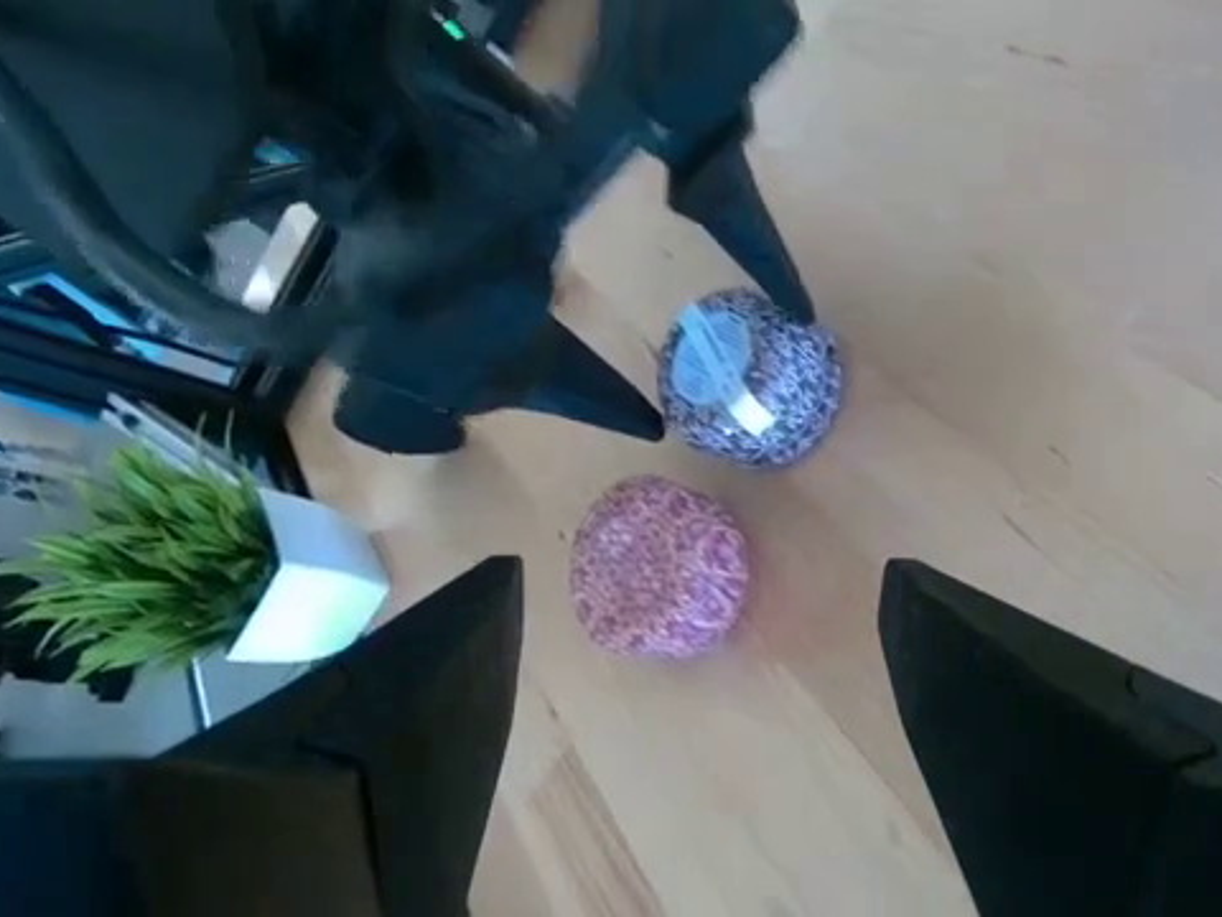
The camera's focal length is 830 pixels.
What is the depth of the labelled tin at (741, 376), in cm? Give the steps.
Physical span ≈ 6.5 cm
Endpoints: (665, 344), (837, 416)
Span in pixels = √((837 - 665)² + (416 - 344)²) = 186 px
Distance = focal length · physical span / span in pixels = 830 · 6.5 / 186 = 29.0 cm
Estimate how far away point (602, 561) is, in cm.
29.3
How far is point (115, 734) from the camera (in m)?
2.89
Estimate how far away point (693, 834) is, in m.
0.29
